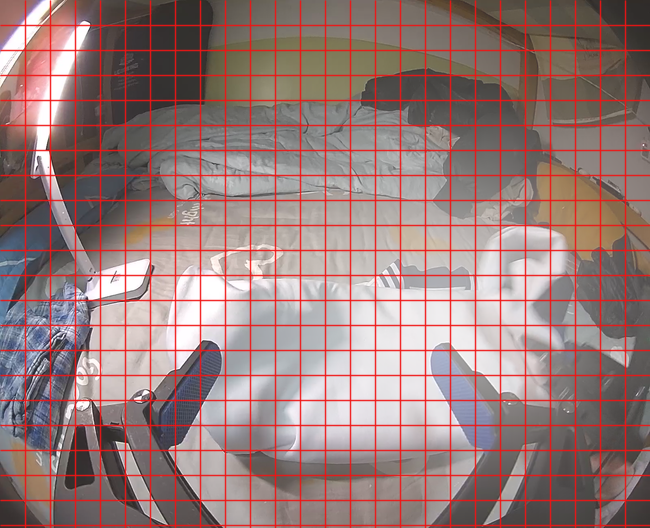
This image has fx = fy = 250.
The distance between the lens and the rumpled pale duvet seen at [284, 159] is 25.6 in.
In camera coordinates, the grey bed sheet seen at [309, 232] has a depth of 19.0 in.
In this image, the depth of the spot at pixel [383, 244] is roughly 17.8 in.
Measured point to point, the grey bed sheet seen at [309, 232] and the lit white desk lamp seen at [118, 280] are 14.2 in apart.
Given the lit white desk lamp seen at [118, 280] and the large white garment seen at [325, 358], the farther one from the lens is the lit white desk lamp.
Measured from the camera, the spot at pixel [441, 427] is 6.3 in away.
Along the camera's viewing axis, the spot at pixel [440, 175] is 25.4 in out.
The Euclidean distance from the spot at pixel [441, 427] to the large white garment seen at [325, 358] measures 4.8 in.
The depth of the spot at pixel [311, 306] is 9.3 in.
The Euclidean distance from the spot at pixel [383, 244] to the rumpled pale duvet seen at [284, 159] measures 15.7 in.
